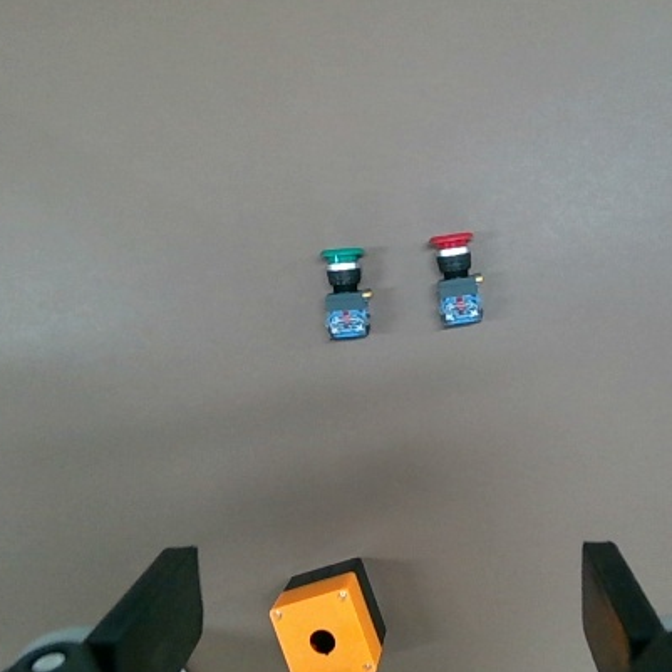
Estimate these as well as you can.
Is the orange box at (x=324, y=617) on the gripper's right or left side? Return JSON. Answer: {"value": "left"}
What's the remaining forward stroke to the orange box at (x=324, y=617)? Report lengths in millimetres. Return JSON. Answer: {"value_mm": 355}
